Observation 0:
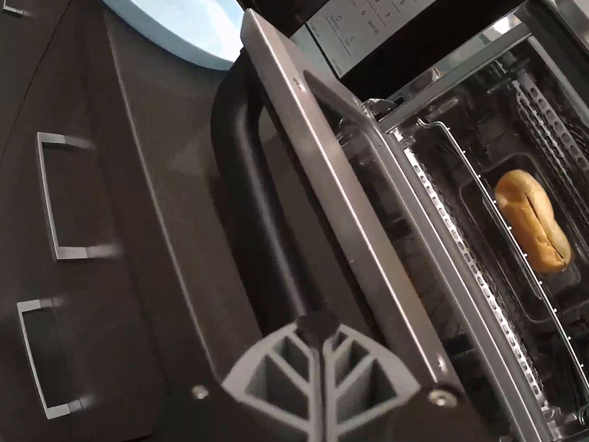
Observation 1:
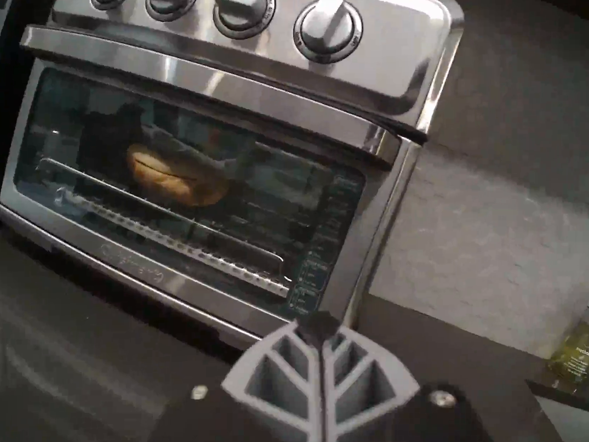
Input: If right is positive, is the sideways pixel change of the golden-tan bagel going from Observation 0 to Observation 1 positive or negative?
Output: negative
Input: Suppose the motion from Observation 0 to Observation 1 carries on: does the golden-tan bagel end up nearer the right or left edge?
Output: left
